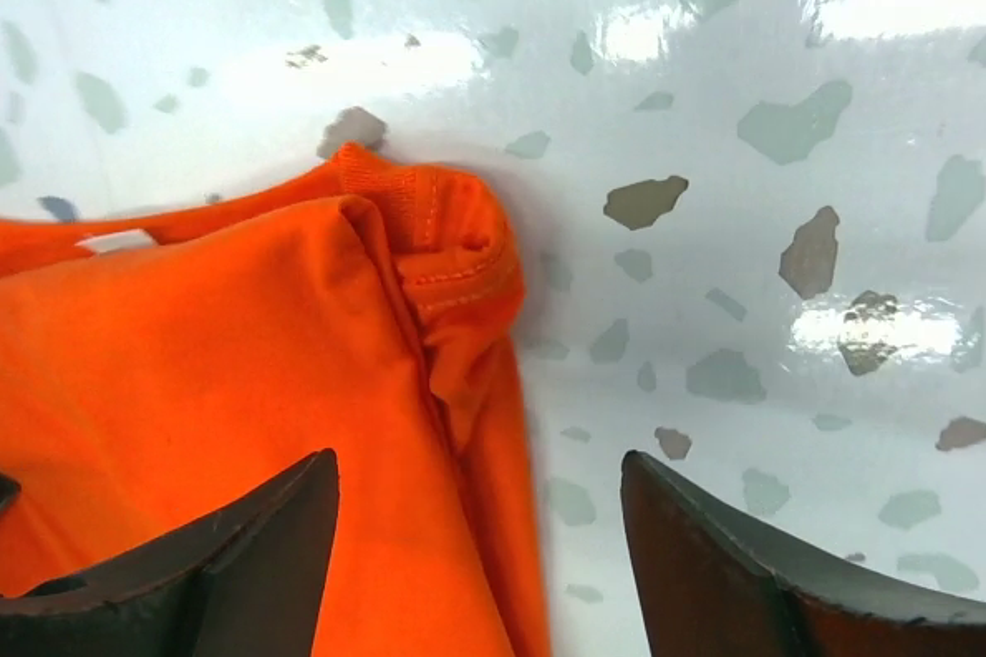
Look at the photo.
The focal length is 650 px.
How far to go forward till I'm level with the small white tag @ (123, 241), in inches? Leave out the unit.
3
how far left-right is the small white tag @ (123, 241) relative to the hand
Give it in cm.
11 to the left
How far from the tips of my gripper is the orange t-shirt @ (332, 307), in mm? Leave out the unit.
56
